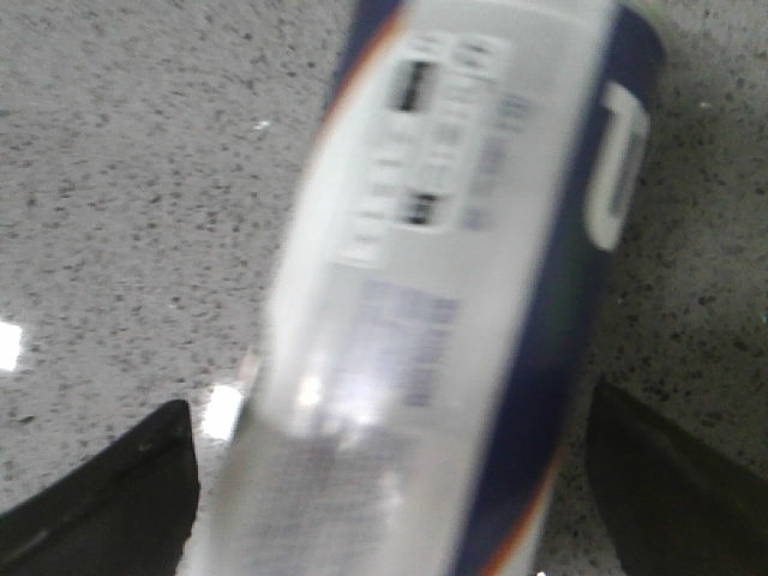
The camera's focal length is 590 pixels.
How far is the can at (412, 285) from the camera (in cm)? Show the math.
Real size ≈ 6.1 cm
Opposite edges: (284, 251), (587, 333)
Size in pixels = √((587 - 284)² + (333 - 251)²) = 314 px
Distance = focal length · real size / size in pixels = 590 · 6.1 / 314 = 11.5 cm
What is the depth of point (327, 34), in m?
0.20
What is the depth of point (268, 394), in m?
0.11
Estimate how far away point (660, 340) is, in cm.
16.3
